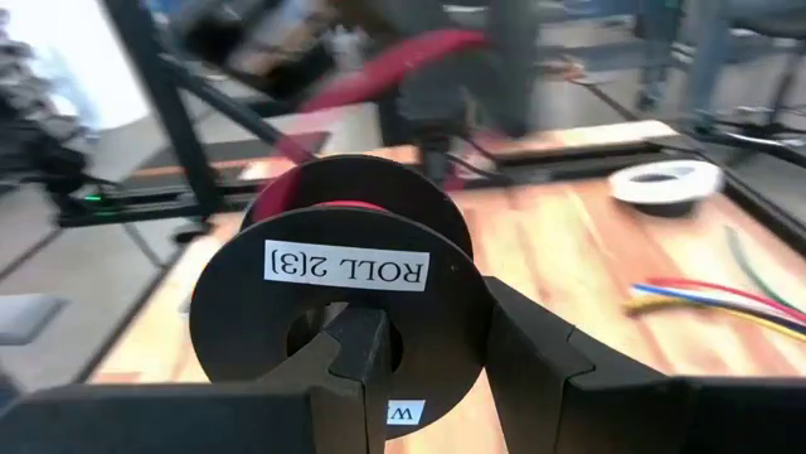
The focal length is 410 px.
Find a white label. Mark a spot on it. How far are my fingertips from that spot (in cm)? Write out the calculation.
Where the fingertips would meet: pixel (439, 296), depth ≈ 10.9 cm
White label: pixel (300, 262), depth ≈ 8.6 cm
Forward = object depth - fingertip depth = 8.6 - 10.9 = -2.3 cm
Right of the fingertips ≈ -3.1 cm
Down from the fingertips ≈ -1.1 cm
Straight-line distance = √(forward² + right² + down²) = √((-2.3)² + (-3.1)² + (-1.1)²) = 4.0 cm
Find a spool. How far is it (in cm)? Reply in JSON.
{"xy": [664, 188], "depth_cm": 48.6}
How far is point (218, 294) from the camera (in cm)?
8.9
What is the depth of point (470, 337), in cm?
9.2
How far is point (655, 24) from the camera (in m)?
2.711
